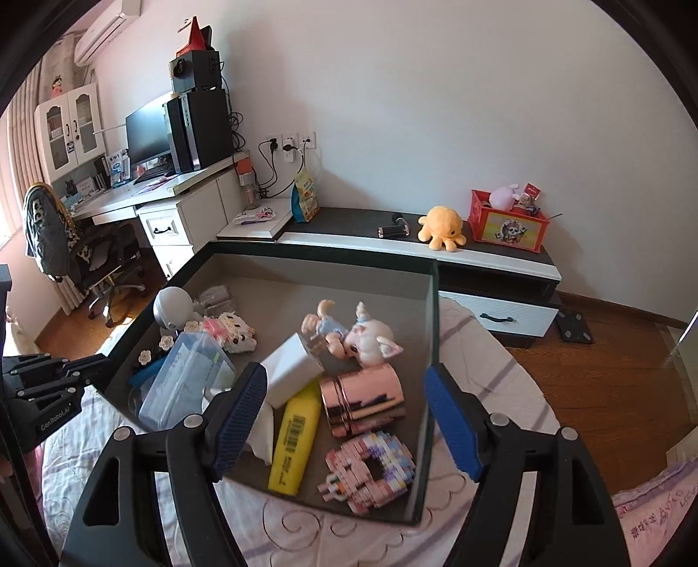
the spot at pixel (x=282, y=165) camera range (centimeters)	118.6
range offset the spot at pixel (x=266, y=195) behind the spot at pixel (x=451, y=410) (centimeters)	122.1
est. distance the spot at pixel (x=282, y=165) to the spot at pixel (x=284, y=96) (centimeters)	35.8
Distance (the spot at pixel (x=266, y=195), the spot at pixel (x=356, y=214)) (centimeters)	49.6
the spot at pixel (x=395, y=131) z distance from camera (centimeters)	98.7
